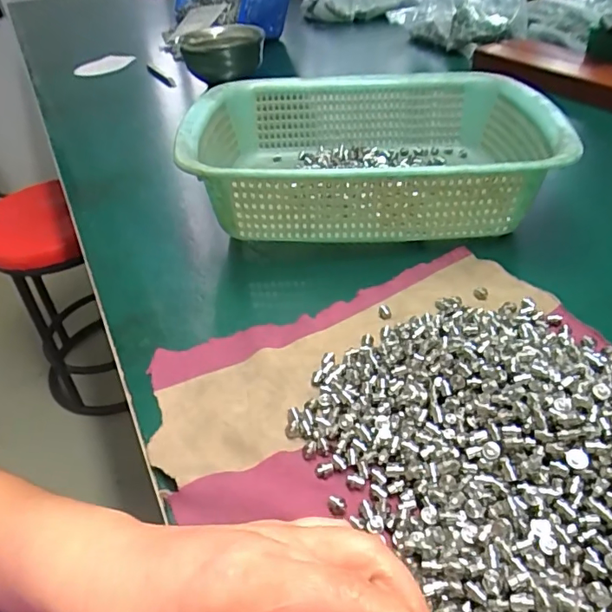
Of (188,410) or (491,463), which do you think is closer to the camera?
(491,463)

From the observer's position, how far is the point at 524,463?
23.7 centimetres

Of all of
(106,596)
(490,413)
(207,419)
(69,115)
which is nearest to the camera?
(106,596)

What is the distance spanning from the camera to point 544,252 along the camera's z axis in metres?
0.699

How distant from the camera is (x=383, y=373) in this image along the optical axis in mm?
291

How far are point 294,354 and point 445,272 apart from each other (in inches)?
5.38

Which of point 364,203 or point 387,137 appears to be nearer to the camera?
point 364,203

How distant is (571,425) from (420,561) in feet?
0.304

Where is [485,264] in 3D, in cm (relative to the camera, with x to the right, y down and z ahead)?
(13.3, -3.1, 37.7)

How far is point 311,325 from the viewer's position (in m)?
0.344

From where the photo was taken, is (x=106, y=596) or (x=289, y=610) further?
(x=106, y=596)

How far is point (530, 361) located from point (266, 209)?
0.210m

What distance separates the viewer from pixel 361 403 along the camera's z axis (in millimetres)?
276

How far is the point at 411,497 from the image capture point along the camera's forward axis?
240 mm

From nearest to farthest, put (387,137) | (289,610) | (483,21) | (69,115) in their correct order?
(289,610) → (387,137) → (483,21) → (69,115)

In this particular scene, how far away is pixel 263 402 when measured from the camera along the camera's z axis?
29.8 cm

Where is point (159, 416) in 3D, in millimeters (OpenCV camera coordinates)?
(-86, 65, 298)

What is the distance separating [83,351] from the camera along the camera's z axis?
4.496 ft

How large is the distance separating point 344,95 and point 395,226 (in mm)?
200

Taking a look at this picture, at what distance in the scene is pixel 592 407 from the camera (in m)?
0.240

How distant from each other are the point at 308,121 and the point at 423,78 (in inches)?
4.73

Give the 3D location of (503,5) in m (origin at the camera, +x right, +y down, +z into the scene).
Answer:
(0.290, -0.442, 0.750)

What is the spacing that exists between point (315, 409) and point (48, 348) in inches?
44.59
